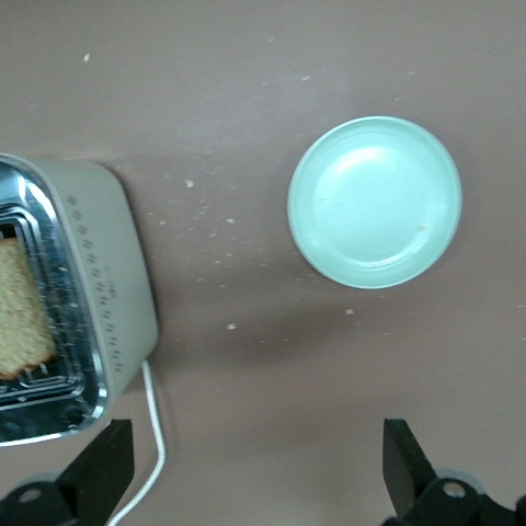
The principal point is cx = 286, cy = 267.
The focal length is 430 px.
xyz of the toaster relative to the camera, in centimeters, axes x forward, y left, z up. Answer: (40.1, 16.8, -0.7)
